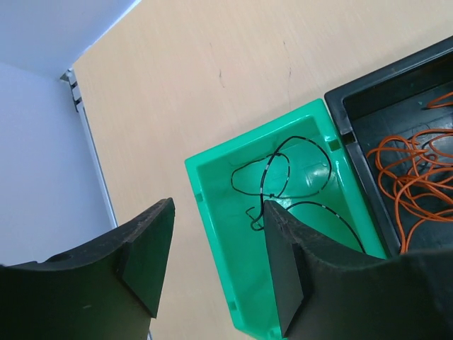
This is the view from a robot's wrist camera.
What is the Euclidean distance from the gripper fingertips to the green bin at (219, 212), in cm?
approximately 9 cm

